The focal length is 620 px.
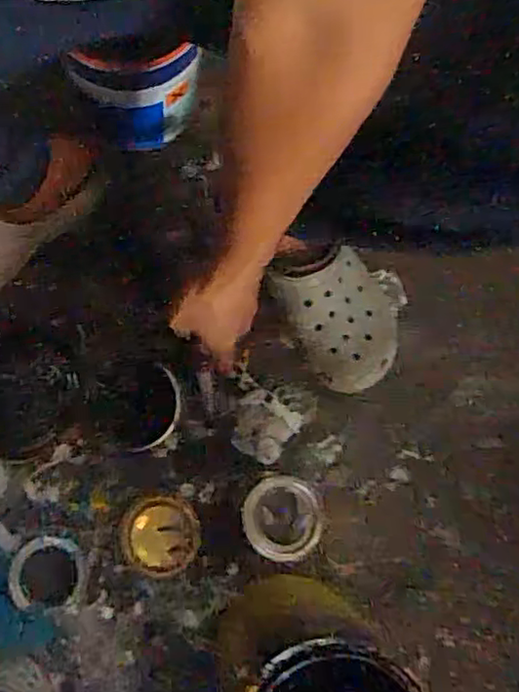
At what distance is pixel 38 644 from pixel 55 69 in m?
0.614

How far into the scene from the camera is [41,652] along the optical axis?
0.661 m

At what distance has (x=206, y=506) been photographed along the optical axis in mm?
720

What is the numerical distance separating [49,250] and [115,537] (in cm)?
33.0

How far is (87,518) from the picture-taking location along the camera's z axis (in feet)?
2.278

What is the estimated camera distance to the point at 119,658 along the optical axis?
0.685 metres

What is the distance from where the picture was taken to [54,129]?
25.65 inches

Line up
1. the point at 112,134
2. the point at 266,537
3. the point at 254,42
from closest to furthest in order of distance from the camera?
the point at 254,42 → the point at 266,537 → the point at 112,134

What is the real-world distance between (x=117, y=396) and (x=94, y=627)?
244mm

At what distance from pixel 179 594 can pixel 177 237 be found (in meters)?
0.397

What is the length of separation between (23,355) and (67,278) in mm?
101

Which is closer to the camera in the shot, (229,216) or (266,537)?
(266,537)

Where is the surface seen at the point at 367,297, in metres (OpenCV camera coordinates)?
(0.119, -0.058, 0.725)

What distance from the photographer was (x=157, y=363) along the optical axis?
2.381 ft

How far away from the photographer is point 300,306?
2.319ft

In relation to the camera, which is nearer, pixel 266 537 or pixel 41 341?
pixel 266 537

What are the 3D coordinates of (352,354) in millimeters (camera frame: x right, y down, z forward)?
(100, 6, 716)

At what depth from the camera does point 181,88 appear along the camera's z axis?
0.653m

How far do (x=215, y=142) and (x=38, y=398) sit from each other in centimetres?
35.7

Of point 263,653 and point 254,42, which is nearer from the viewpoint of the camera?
point 254,42

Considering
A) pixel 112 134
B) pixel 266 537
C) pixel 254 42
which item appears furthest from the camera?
pixel 112 134

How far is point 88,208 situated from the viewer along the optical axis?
0.686 m

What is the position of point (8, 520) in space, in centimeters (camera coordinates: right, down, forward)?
(-27.6, 19.0, 67.3)
